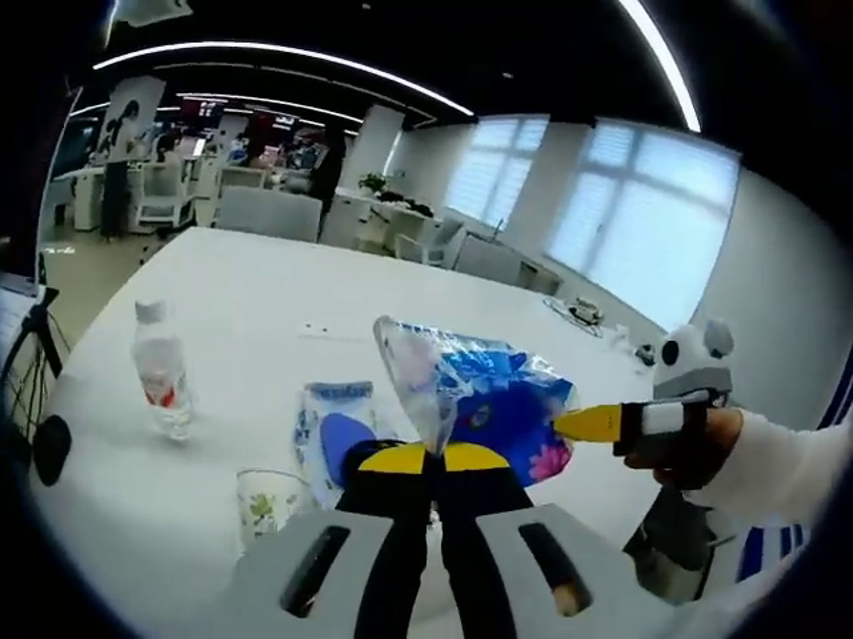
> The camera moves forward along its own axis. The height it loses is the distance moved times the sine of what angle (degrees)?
25 degrees
